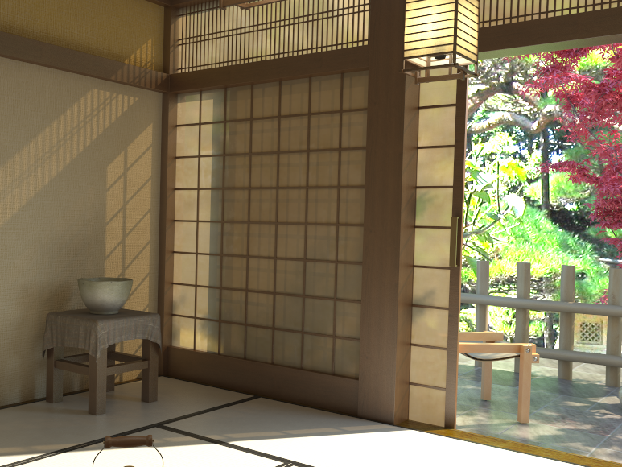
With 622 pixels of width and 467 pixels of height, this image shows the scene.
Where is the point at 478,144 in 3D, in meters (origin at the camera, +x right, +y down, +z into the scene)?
(2.35, -1.25, 10.21)

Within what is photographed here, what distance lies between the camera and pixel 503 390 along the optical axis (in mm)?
6004

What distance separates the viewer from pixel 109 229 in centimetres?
518

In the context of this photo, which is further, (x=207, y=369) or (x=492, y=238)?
(x=492, y=238)

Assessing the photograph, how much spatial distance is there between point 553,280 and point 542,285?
15 cm

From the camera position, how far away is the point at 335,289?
4.77 metres

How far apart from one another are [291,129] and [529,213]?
5941 millimetres

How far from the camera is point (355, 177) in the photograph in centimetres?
470

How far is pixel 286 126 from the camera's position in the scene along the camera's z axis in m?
5.02

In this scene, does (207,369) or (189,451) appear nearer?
(189,451)

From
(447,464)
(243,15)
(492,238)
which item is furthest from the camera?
(492,238)

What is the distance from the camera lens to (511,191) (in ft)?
33.1

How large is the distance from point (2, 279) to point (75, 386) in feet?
3.22

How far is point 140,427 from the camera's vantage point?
4.12 m

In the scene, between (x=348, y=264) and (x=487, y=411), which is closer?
(x=348, y=264)

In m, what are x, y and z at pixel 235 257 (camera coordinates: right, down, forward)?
(-0.56, 0.18, 5.27)

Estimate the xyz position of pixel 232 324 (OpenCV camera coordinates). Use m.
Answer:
(-0.59, 0.68, 5.28)

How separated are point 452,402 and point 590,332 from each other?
607 centimetres

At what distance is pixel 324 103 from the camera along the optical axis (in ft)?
15.9

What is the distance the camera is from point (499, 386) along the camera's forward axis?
6.15 metres

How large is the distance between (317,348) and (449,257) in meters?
1.10

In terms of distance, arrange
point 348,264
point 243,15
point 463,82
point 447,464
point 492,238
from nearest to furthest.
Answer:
point 447,464 < point 463,82 < point 348,264 < point 243,15 < point 492,238

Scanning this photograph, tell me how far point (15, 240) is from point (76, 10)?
1.65 m
